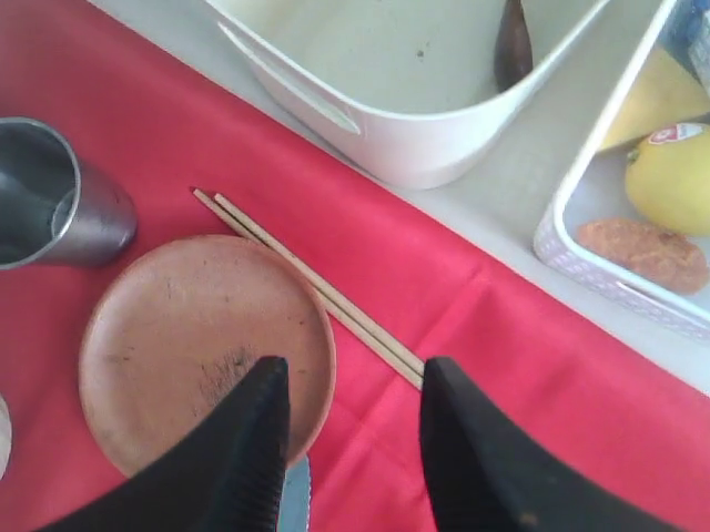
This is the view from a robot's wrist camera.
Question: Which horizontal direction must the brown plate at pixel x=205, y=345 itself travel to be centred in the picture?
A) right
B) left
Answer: A

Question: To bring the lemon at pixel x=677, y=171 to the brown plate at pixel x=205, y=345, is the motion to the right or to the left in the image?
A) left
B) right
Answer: A

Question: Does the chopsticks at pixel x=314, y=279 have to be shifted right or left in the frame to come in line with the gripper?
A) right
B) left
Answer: A

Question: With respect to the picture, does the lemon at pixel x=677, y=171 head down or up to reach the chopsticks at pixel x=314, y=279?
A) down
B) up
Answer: A

